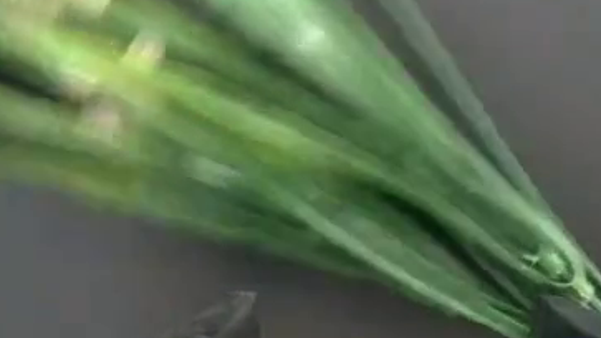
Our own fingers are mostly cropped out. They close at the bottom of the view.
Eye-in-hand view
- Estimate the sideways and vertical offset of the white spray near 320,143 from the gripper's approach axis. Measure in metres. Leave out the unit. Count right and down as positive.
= [-0.017, -0.034]
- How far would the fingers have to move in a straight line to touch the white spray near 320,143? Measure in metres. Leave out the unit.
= 0.040
